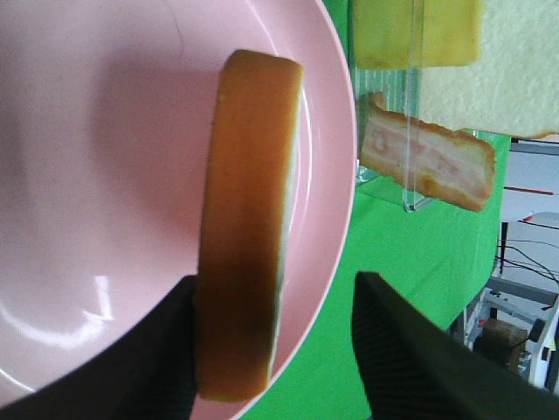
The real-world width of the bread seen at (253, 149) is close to 1.9 centimeters.
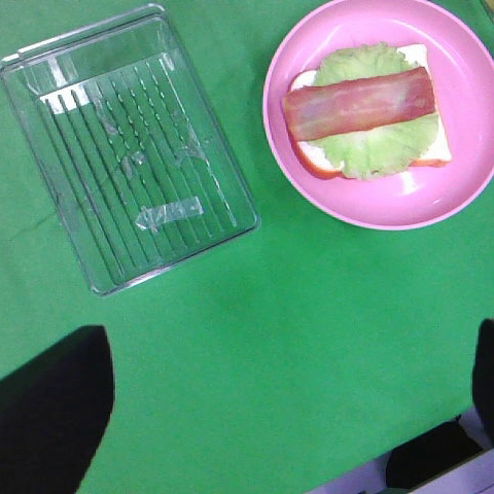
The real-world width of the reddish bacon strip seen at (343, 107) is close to 4.2 centimeters.
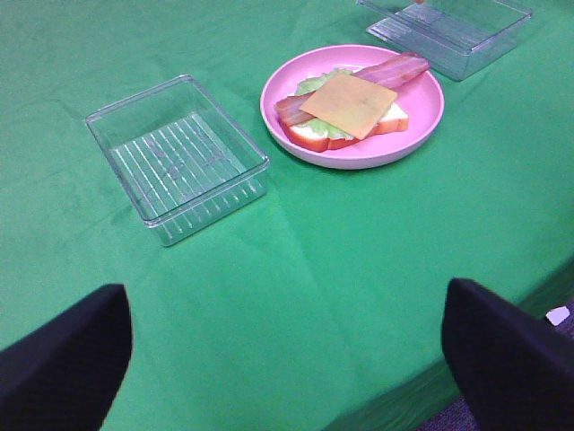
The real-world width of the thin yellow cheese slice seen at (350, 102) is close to 8.0 centimeters.
